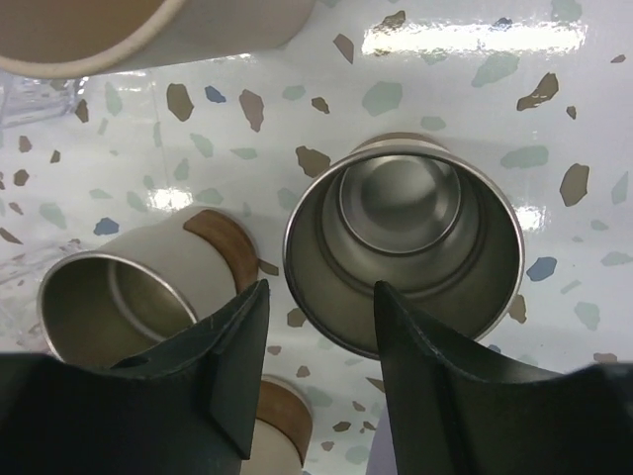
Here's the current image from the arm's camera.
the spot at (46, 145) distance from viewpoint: 22.9 cm
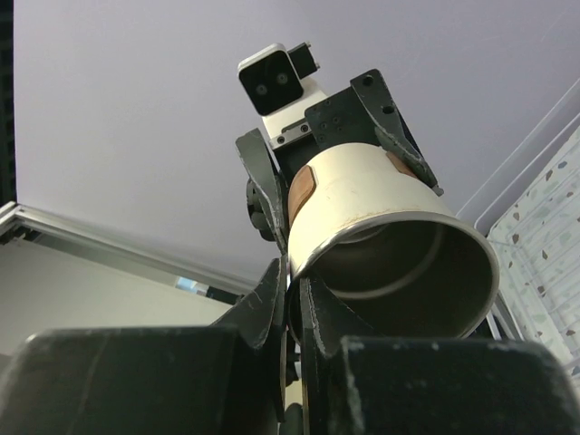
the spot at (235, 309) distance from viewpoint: 9.0 cm
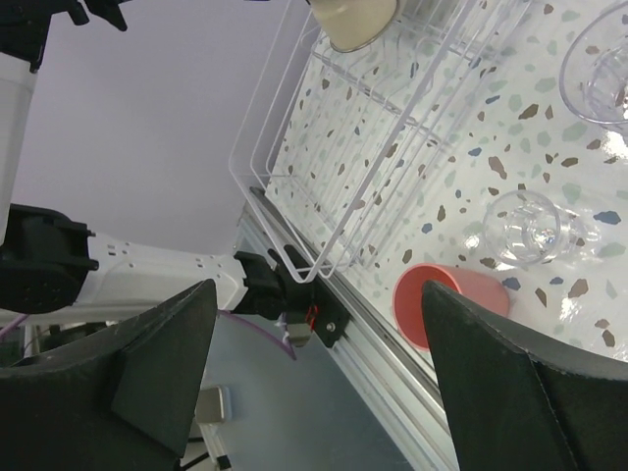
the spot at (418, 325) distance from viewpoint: 37.2 cm
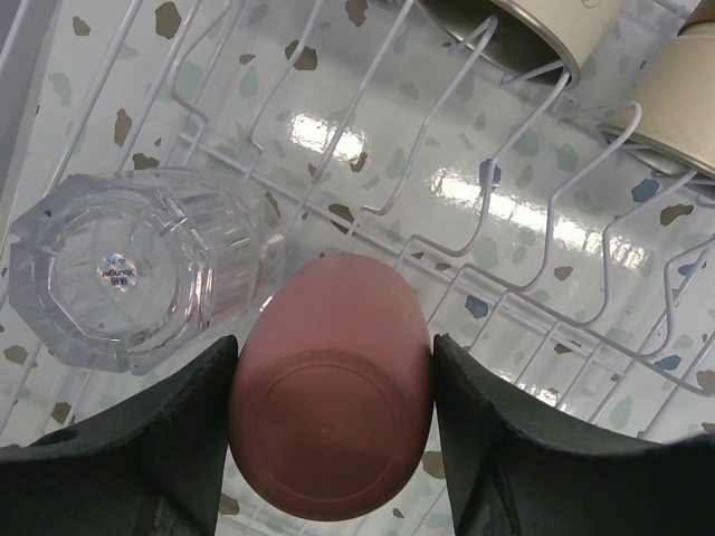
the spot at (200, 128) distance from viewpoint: 24.3 cm
